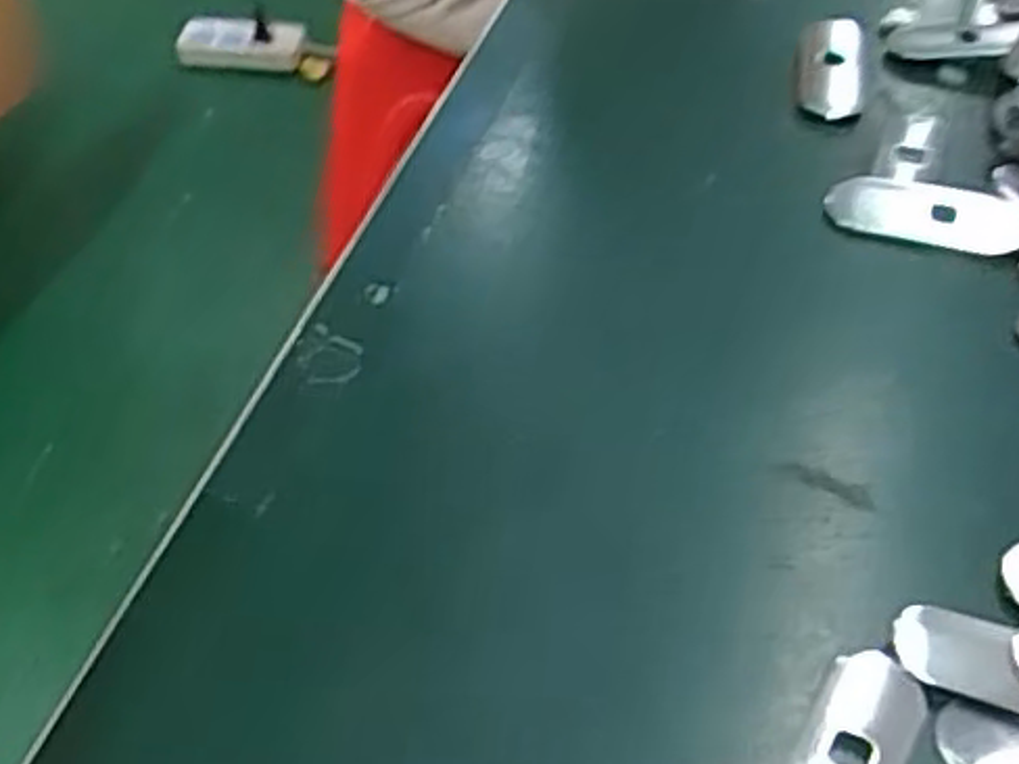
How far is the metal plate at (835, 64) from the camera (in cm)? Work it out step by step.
Edge pixels: (832, 18), (832, 125)
True size ≈ 3.2 cm
Size in the image = 125 - 18 = 107 px
Focal length ≈ 1210 px
Distance = focal length · true size / size in the image = 1210 · 3.2 / 107 = 36.2 cm
